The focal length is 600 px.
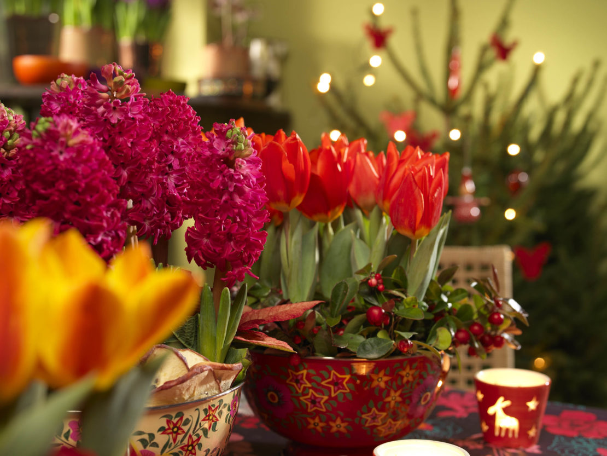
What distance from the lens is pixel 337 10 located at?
2.67 metres

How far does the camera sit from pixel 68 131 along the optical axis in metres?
0.32

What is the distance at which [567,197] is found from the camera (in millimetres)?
2129

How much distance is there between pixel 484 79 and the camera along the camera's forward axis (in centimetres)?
233

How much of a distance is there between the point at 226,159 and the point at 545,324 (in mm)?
1916

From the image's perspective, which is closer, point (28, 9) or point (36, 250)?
point (36, 250)

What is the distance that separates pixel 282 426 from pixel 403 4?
91.2 inches

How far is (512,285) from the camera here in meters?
2.06

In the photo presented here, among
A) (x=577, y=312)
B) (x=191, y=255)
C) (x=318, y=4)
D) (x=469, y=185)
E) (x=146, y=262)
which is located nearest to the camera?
(x=146, y=262)

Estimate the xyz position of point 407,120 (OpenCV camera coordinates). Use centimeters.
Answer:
(36, -37, 205)

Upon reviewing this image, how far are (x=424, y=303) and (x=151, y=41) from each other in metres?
2.13

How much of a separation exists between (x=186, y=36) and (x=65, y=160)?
7.50 feet

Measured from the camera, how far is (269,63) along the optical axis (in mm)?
2584

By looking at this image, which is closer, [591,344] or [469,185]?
[469,185]

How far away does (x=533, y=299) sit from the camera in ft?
6.87

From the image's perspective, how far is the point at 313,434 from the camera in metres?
0.53

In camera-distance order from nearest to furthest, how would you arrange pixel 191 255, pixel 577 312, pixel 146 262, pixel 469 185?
pixel 146 262, pixel 191 255, pixel 469 185, pixel 577 312

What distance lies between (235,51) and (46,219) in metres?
2.10

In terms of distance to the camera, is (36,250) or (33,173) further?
(33,173)

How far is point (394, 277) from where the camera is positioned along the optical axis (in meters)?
0.55

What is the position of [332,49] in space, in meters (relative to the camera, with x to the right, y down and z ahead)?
(0.13, -0.80, 2.68)

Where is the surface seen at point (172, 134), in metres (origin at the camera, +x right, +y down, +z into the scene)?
(-0.10, -0.07, 0.46)

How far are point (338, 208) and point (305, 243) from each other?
0.04 meters
